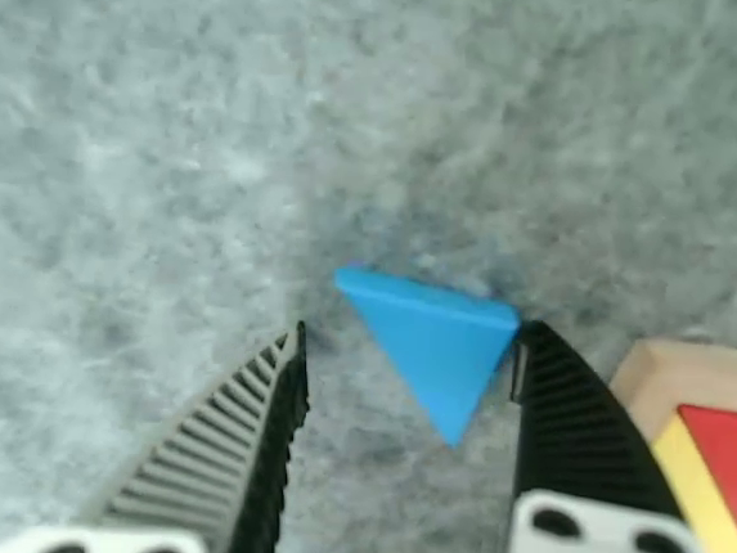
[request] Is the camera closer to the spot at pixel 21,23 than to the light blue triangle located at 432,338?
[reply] Yes.
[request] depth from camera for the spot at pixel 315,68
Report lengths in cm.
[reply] Approximately 9.0 cm.
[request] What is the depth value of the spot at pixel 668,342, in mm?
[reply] The camera is 118 mm from the spot at pixel 668,342.
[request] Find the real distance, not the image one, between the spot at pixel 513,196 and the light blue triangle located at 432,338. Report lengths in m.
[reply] Somewhere around 0.031 m.
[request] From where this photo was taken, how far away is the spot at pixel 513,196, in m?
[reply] 0.102 m from the camera.
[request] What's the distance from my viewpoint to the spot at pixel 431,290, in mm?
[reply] The depth is 111 mm.
